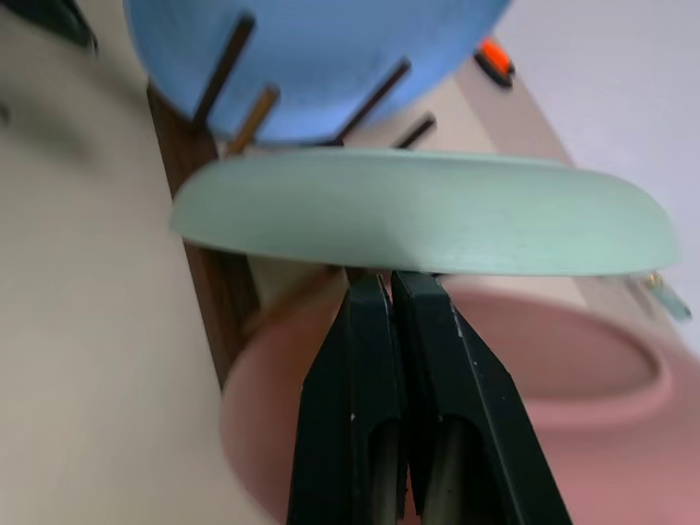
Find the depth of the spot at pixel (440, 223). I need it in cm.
9.2 cm.
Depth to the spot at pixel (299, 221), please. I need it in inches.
4.0 in.
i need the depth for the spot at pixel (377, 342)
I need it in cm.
6.7 cm.
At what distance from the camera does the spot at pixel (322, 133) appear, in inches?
10.8 in.
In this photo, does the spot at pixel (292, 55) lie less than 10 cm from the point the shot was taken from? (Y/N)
N.
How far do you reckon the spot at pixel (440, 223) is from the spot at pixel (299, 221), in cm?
3.2 cm.
